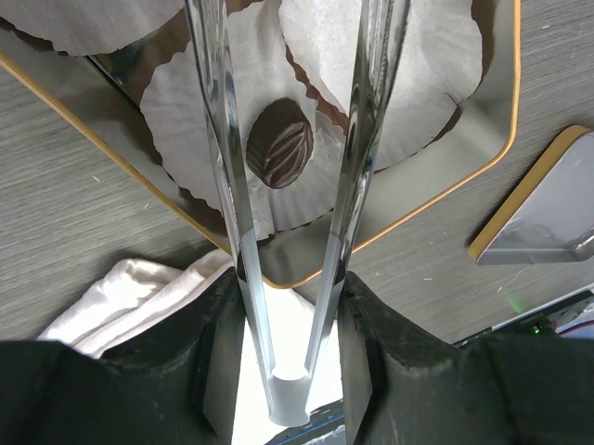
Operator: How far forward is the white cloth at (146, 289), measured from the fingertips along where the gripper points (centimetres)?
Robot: 1.9 cm
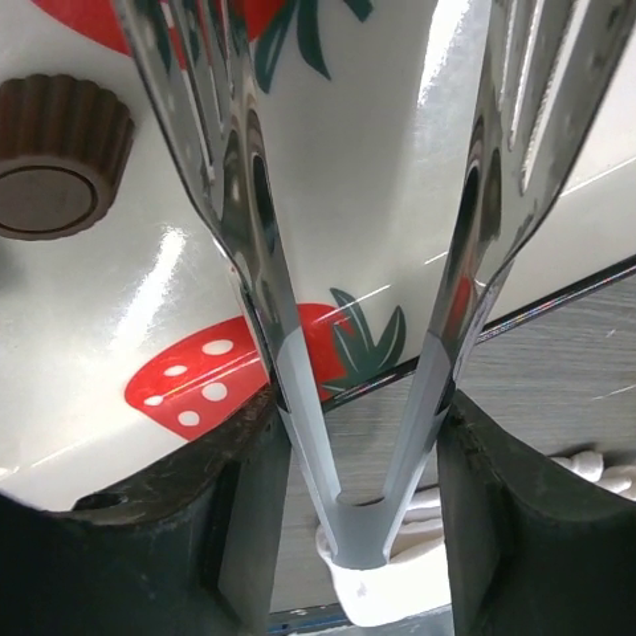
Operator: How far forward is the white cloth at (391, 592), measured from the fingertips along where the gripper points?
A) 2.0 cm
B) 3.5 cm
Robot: A) 2.0 cm
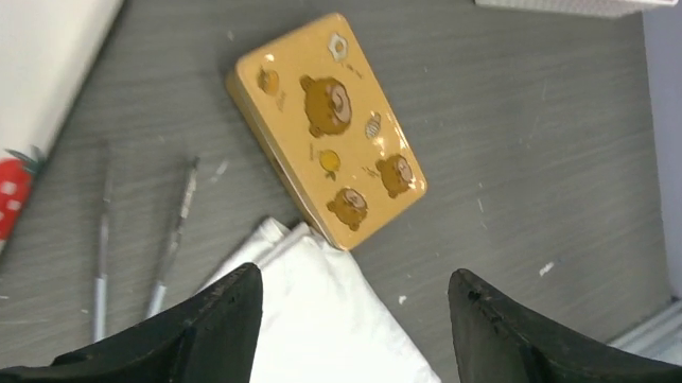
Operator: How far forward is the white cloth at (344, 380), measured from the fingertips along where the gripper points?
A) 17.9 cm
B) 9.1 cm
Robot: B) 9.1 cm
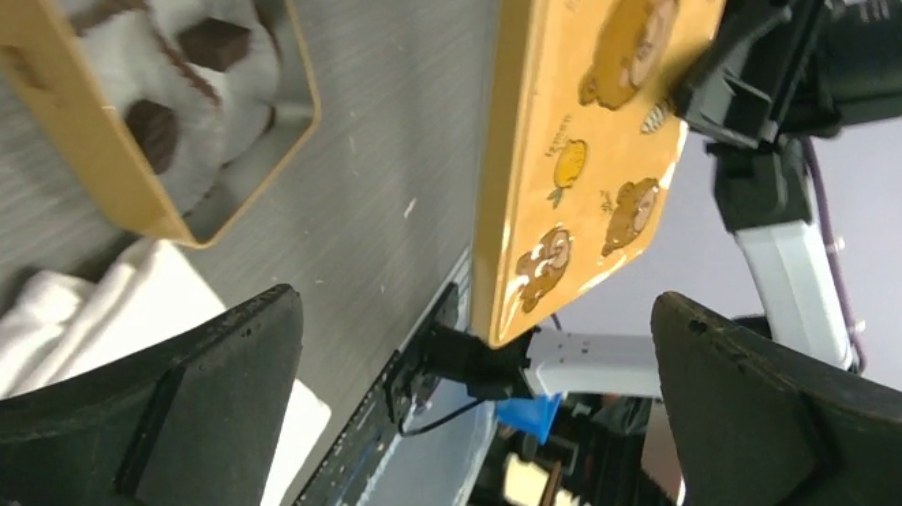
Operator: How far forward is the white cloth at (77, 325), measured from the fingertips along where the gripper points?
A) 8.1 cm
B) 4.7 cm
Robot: B) 4.7 cm
